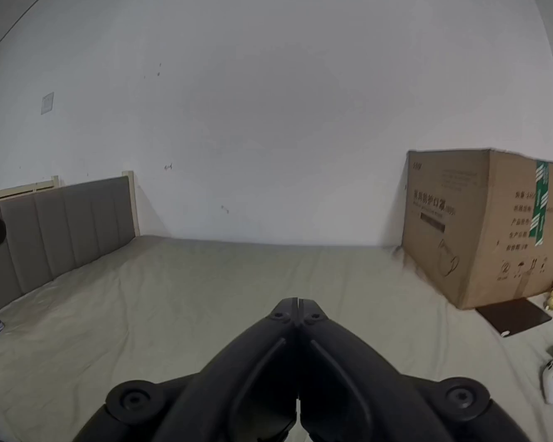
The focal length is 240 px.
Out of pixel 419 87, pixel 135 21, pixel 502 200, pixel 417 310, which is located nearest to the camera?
pixel 502 200

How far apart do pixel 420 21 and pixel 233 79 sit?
1.08 metres

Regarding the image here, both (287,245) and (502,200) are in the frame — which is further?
(287,245)

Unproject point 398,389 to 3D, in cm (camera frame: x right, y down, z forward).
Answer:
(3.2, 4.7, 4.9)

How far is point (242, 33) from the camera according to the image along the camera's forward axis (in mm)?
957

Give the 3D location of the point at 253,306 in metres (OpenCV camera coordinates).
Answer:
(-0.070, 0.253, 0.670)

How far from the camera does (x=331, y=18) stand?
87.7cm

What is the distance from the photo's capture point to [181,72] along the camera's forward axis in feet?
3.44

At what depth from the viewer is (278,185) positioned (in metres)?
1.14

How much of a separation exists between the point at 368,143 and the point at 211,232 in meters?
0.92

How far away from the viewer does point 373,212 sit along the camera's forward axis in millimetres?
1117

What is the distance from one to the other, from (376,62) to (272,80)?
0.53 metres

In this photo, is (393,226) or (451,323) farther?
(393,226)

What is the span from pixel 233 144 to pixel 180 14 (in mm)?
900

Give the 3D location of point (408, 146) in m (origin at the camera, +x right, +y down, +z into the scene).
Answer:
(0.651, -0.362, 1.004)

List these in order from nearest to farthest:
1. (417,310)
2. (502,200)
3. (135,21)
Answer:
(502,200) < (417,310) < (135,21)

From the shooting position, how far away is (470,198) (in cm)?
53.6

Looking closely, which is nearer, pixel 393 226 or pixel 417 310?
pixel 417 310

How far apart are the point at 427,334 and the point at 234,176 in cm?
104.0

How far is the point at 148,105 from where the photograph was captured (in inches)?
43.97

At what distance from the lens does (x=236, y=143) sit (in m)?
1.11

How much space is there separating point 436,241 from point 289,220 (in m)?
0.69

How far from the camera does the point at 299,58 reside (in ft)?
3.16
